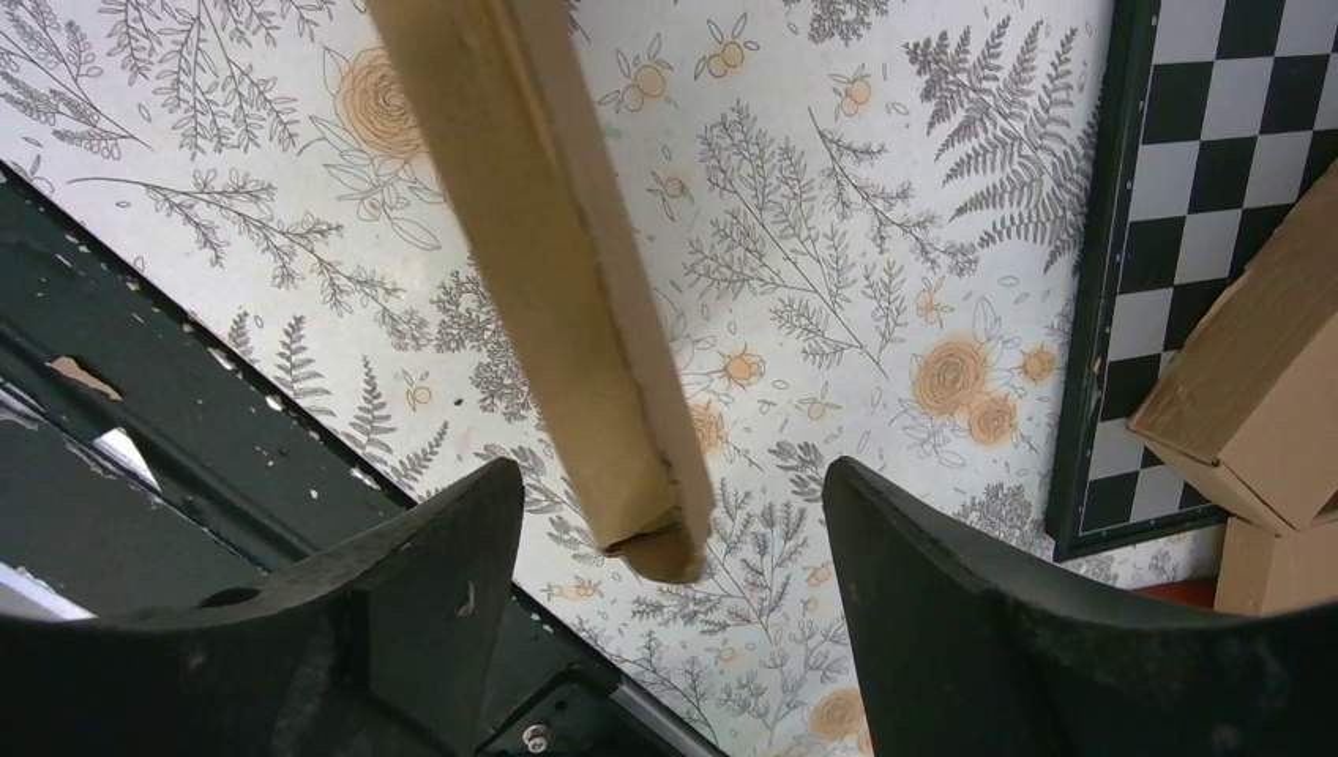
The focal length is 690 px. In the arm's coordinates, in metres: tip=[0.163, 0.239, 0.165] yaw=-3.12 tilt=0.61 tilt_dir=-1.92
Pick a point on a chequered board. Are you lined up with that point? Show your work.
Chequered board: pixel (1237, 106)
Going straight down, the gripper lands at: (585, 317)
Error right in the image ≈ 0.318 m
Error up in the image ≈ 0.088 m
Image right, in the arm's axes = (cos(yaw), sin(yaw)) = (cos(-3.12), sin(-3.12)) = (-1.000, -0.022)
Image up, in the arm's axes = (-sin(yaw), cos(yaw)) = (0.022, -1.000)
Move = error right × image right + error up × image up = 0.318 × (-1.000, -0.022) + 0.088 × (0.022, -1.000) = (-0.316, -0.095) m
New position = tip + move = (0.163, 0.239) + (-0.316, -0.095) = (-0.153, 0.144) m
Distance to move = √((-0.316)² + (-0.095)²) = 0.330 m
Lined up (within 0.02 m)? 0.330 ≥ 0.02, so no
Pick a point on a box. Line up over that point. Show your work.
Box: pixel (1233, 421)
Going straight down, the gripper lands at: (585, 317)
Error right in the image ≈ 0.306 m
Error up in the image ≈ -0.059 m
Image right, in the arm's axes = (cos(yaw), sin(yaw)) = (cos(-3.12), sin(-3.12)) = (-1.000, -0.022)
Image up, in the arm's axes = (-sin(yaw), cos(yaw)) = (0.022, -1.000)
Move = error right × image right + error up × image up = 0.306 × (-1.000, -0.022) + (-0.059) × (0.022, -1.000) = (-0.307, 0.052) m
New position = tip + move = (0.163, 0.239) + (-0.307, 0.052) = (-0.144, 0.291) m
Distance to move = √((-0.307)² + 0.052²) = 0.311 m
Lined up already (within 0.02 m)? 0.311 ≥ 0.02, so no
